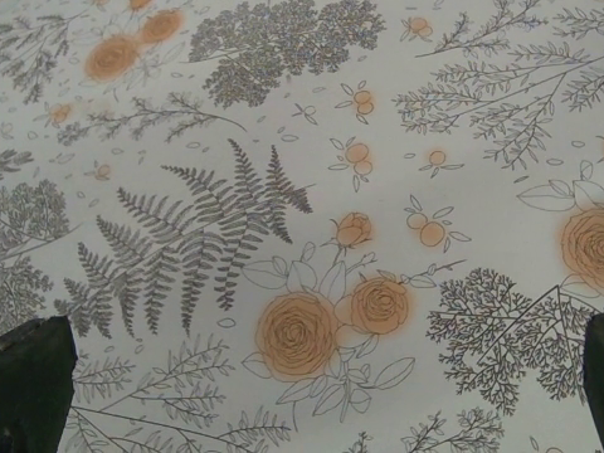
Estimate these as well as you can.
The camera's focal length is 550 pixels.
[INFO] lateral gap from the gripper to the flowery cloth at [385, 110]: 3.5cm right
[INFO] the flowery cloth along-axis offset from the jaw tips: 21.6cm
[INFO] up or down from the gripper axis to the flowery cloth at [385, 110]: down
